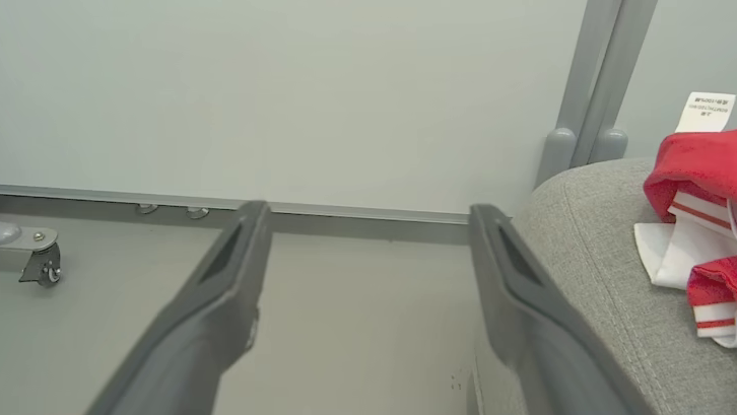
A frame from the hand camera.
range to the seat at (616, 270):
0.330 m.
measured depth of the surface at (29, 48):
0.709 m.
depth to the surface at (464, 347):
0.699 m.
